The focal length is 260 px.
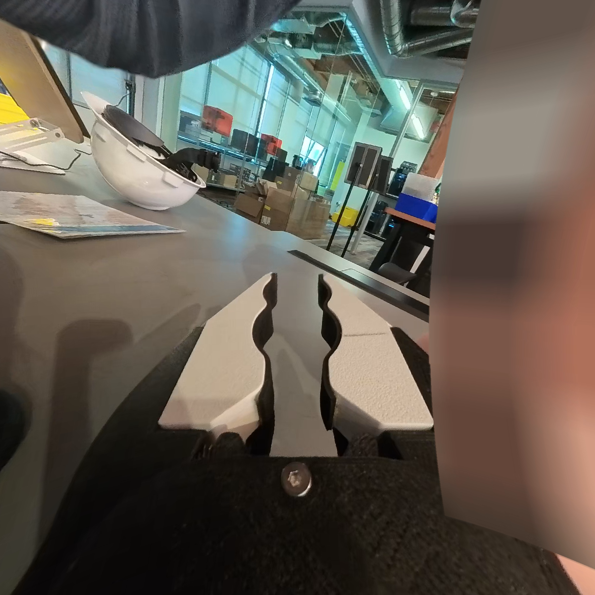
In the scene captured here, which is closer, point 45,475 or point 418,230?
point 45,475

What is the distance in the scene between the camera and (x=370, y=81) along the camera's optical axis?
4333 mm

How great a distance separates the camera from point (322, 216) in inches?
167.91

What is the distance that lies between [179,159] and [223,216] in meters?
0.245

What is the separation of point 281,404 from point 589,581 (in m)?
0.194

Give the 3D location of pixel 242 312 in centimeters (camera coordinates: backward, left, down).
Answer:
(-10.3, 2.2, 0.6)

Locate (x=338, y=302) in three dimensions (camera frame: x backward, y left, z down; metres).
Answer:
(-0.108, -0.017, 0.002)

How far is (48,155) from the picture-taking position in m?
0.803

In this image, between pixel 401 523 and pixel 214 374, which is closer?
pixel 401 523

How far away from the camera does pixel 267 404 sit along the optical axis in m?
0.076

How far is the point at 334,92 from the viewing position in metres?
4.903

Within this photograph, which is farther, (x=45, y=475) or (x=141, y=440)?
(x=45, y=475)

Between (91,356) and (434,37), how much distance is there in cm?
420.7

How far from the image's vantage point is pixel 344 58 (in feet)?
13.356

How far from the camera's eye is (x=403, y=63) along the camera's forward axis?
3.446 metres

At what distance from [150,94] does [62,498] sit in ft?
18.507

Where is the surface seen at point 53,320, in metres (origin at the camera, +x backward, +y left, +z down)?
(-0.217, 0.202, 0.019)

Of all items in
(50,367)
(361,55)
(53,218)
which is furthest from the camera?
(361,55)

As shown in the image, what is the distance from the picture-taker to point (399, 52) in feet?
9.952

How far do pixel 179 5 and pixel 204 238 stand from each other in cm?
36.4

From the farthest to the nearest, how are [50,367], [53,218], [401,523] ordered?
[53,218]
[50,367]
[401,523]

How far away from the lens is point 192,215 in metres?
0.688

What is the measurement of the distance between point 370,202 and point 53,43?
171.69 inches
